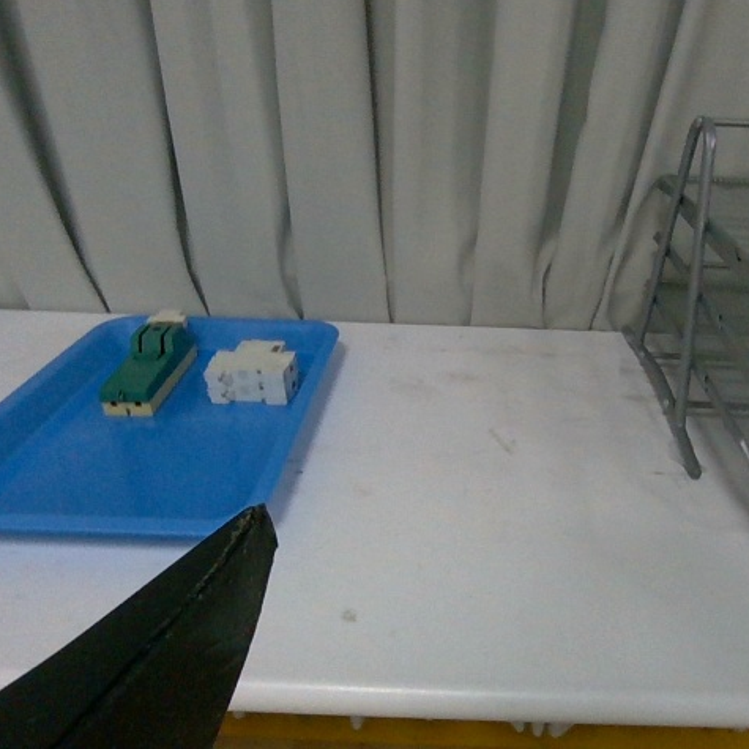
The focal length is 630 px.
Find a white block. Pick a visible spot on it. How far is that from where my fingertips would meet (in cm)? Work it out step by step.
Where the fingertips would meet: pixel (518, 512), depth ≈ 10.2 cm
White block: pixel (249, 376), depth ≈ 58.4 cm
Ahead = object depth - fingertip depth = 58.4 - 10.2 = 48.2 cm
Right of the fingertips ≈ -20.6 cm
Down from the fingertips ≈ -2.5 cm
Distance = √(ahead² + right² + down²) = √(48.2² + (-20.6)² + (-2.5)²) = 52.5 cm
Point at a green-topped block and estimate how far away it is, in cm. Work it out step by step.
Location: (147, 368)
Edges: (128, 356), (174, 386)
Apparent span = √((174 - 128)² + (386 - 356)²) = 55 px
True span ≈ 5.4 cm
Distance from the camera = focal length · true span / apparent span = 630 · 5.4 / 55 = 61.9 cm
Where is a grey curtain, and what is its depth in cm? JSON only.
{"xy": [276, 152], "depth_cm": 64.4}
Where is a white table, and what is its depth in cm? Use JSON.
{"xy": [495, 513], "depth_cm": 48.6}
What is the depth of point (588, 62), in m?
0.593
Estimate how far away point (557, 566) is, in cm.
44.3
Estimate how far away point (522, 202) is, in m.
0.659
